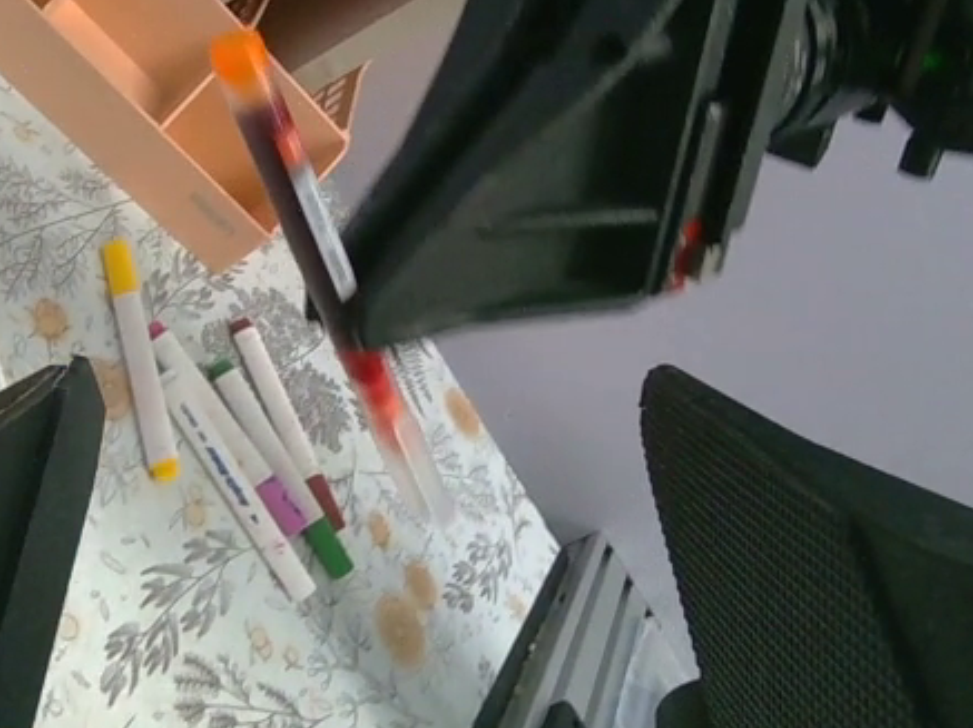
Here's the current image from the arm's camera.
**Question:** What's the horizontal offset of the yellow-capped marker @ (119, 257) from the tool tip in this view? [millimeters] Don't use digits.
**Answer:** One hundred twenty-three millimetres to the left

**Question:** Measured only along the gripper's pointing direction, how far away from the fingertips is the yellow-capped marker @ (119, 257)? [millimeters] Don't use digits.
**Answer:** Two hundred seventeen millimetres

